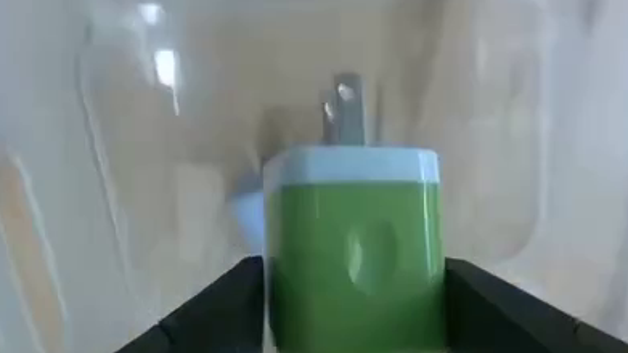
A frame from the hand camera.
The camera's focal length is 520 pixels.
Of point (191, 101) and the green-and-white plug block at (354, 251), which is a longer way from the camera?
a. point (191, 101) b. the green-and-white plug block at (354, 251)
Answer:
a
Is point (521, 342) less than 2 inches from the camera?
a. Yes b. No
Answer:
b
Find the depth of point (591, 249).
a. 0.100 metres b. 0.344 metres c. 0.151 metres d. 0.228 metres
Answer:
d
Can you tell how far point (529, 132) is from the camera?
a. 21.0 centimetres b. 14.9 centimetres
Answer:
a
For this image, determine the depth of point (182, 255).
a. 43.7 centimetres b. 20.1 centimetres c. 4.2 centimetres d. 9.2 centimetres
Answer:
b
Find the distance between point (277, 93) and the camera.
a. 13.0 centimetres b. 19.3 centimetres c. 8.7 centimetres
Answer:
b
